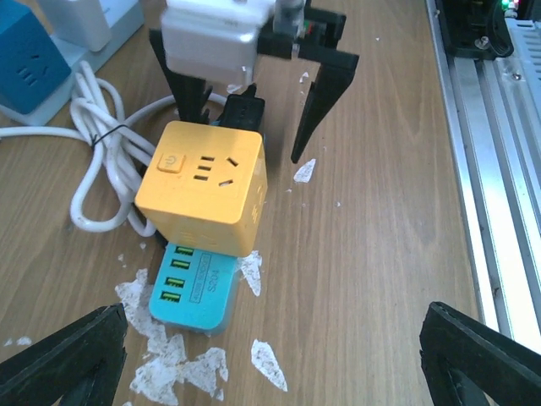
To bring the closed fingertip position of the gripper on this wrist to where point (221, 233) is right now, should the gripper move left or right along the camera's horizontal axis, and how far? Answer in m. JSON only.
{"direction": "left", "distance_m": 0.027}

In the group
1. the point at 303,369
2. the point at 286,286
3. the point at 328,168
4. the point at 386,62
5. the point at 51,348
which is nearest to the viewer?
the point at 51,348

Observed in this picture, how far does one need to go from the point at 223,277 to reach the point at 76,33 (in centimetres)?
25.7

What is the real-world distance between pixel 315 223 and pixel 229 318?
9.9 centimetres

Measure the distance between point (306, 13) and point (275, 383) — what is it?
228 mm

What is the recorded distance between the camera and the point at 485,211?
278 mm

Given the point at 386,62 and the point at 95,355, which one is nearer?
the point at 95,355

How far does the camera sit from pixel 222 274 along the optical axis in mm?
217

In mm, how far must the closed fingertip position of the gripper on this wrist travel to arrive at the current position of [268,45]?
113

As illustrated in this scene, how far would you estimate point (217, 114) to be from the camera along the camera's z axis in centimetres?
31.2

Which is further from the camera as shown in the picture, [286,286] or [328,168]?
[328,168]

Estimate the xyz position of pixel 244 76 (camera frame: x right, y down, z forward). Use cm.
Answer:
(-1.1, -5.8, 14.9)

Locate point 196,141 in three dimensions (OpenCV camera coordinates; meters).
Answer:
(-0.042, -0.037, 0.190)

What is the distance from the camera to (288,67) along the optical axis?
1.124 ft

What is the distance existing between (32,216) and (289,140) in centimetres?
22.3

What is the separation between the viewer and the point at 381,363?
8.86 inches

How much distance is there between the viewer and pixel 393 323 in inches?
9.32

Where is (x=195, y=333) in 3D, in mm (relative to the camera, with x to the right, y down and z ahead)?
(-51, 88, 230)

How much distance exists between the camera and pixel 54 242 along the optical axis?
255mm

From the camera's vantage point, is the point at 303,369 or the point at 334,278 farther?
the point at 334,278

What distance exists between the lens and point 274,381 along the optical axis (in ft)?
0.717

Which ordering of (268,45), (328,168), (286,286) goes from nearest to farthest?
(268,45)
(286,286)
(328,168)

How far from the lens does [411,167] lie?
29.4cm

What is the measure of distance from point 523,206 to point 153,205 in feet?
0.977

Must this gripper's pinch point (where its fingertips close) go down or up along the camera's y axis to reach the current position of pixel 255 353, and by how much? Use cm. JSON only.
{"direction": "down", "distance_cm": 6.6}

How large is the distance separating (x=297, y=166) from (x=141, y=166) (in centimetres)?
13.4

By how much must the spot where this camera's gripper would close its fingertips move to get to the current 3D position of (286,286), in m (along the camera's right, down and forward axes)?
(0.012, 0.025, 0.151)
